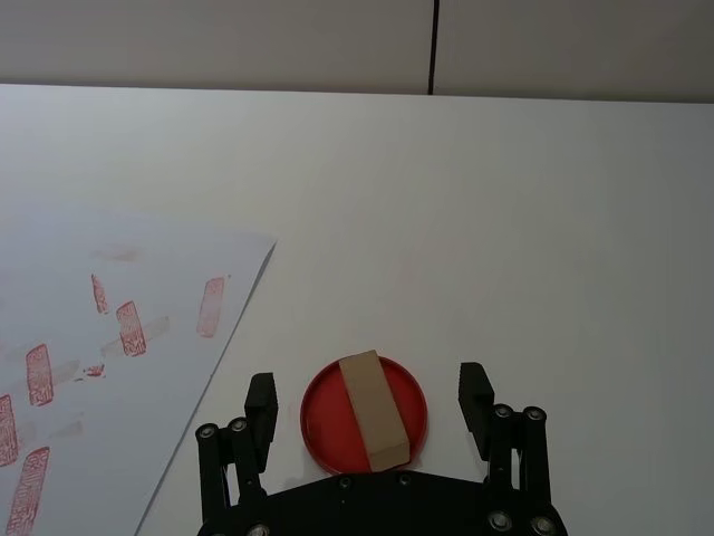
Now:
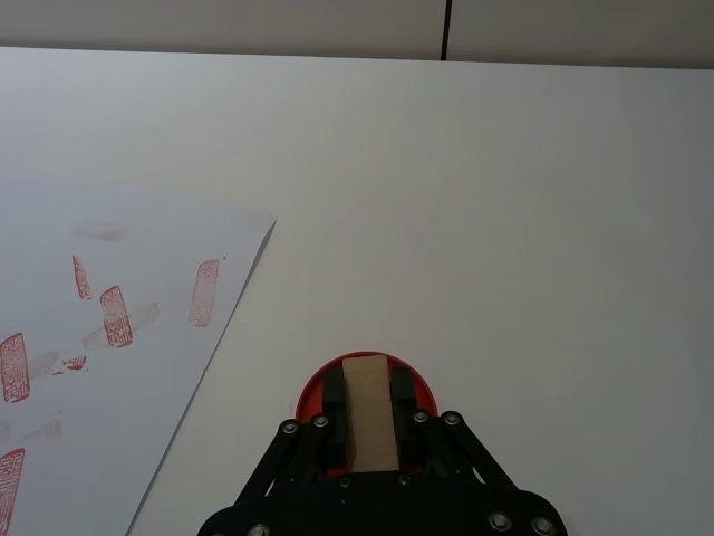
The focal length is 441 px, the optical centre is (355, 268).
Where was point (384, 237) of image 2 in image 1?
[374, 256]
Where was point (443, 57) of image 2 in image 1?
[430, 92]
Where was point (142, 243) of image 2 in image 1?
[154, 263]
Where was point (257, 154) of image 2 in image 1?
[259, 181]
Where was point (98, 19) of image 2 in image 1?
[116, 59]
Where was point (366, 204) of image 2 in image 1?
[358, 226]
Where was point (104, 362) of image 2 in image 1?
[120, 370]
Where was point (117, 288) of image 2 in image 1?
[132, 303]
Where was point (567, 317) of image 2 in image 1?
[539, 327]
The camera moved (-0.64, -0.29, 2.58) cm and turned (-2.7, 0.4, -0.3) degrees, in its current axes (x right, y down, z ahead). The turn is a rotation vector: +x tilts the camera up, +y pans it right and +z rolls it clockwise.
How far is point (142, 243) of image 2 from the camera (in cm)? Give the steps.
Match in image 1: (154, 263)
Lens distortion: small
Corrected for the turn = (154, 263) rotated by (2.7, -0.4, 0.3) degrees = (150, 241)
Shift in x = 150 - 142 = 8 px, too small to triangulate
Depth ≈ 27.1 cm
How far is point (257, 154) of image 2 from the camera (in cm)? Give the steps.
Match in image 1: (259, 181)
Lens distortion: small
Corrected for the turn = (259, 181) rotated by (2.7, -0.4, 0.3) degrees = (255, 159)
Shift in y = 159 - 154 = 5 px, too small to triangulate
Depth ≈ 30.9 cm
